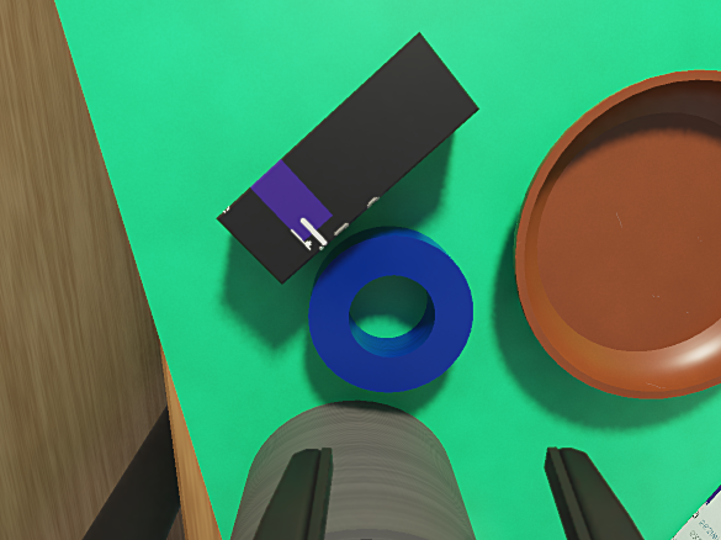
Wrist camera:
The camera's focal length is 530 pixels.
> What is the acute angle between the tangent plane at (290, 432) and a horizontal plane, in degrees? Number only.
90
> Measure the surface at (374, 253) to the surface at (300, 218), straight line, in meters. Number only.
0.03
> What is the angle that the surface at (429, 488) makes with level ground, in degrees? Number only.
90
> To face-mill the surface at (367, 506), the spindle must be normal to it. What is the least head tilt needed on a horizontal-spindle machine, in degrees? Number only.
0
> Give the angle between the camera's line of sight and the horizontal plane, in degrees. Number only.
75
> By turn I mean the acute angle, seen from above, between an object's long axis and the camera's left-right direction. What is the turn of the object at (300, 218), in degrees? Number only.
42
